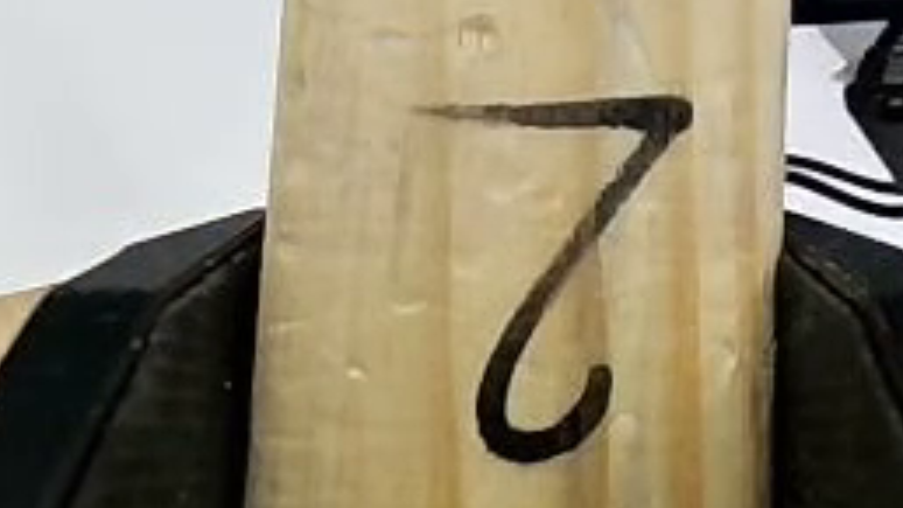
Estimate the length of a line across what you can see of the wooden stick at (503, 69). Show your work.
Real size: about 3.9 cm
Edges: (285, 62), (782, 80)
Size in the image = sqrt((782 - 285)^2 + (80 - 62)^2) = 497 px
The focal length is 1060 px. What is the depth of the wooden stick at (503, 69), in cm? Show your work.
Distance from the camera = focal length * real size / size in the image = 1060 * 3.9 / 497 = 8.3 cm
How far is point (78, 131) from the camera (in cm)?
34.6
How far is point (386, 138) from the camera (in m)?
0.08
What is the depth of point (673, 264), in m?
0.08
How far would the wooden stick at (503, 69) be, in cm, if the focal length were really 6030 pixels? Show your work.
Distance from the camera = focal length * real size / size in the image = 6030 * 3.9 / 497 = 47.3 cm
